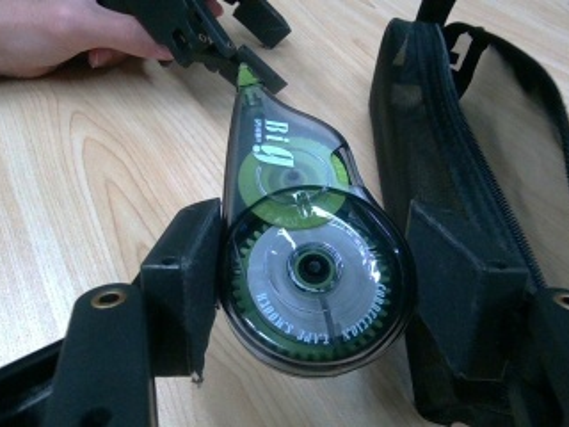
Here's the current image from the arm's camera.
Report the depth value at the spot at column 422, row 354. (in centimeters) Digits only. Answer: 14.0
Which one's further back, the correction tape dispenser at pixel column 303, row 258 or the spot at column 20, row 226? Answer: spot at column 20, row 226
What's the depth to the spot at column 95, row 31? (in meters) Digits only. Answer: 0.221
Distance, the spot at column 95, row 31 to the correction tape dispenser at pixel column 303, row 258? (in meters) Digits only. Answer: 0.210
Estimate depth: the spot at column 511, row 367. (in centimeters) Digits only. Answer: 7.3
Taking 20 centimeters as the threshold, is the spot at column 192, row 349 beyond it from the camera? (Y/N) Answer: N.
